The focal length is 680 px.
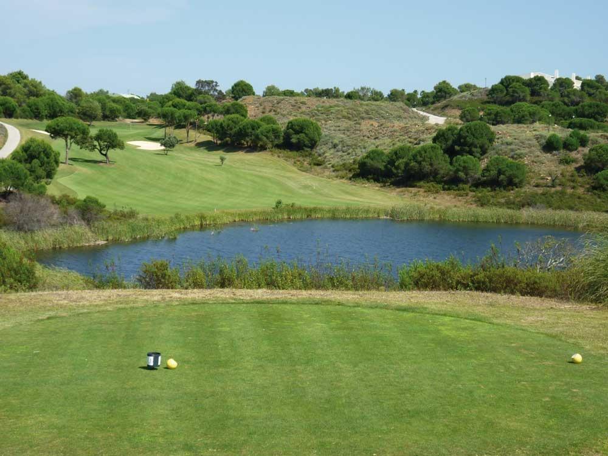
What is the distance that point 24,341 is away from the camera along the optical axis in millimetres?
12195

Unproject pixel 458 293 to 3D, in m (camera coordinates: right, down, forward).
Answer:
(4.18, 1.76, 18.34)

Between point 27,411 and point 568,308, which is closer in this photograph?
point 27,411

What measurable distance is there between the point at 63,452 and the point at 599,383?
7.46 m

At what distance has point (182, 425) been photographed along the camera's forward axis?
830 centimetres

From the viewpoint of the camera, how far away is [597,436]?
812 cm

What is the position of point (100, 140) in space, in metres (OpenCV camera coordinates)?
(-19.18, -8.26, 63.91)

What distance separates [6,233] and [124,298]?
2186 centimetres

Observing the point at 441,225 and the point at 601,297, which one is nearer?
the point at 601,297

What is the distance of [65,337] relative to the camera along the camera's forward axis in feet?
40.9

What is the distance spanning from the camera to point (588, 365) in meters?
11.1

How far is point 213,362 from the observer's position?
10.8m

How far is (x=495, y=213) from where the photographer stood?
53406 millimetres

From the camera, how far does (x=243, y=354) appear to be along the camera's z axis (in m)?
11.2

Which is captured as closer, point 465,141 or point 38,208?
point 38,208

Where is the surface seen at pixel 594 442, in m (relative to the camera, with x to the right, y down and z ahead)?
(3.41, 2.51, 7.96)

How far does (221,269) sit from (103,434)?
15.3m

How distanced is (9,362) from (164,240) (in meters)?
30.6

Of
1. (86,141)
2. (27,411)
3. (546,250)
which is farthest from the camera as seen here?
(86,141)

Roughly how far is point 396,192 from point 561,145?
17848 millimetres

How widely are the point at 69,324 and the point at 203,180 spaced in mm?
50813

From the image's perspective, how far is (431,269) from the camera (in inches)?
838

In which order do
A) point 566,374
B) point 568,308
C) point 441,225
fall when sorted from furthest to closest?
point 441,225 > point 568,308 > point 566,374
